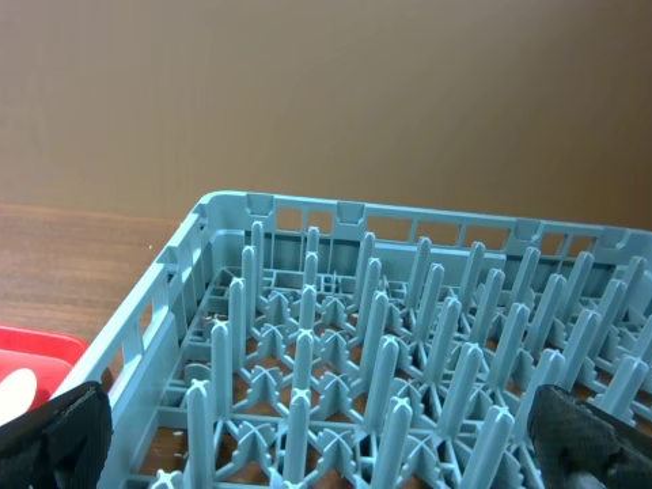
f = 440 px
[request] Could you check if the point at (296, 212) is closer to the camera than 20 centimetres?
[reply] No
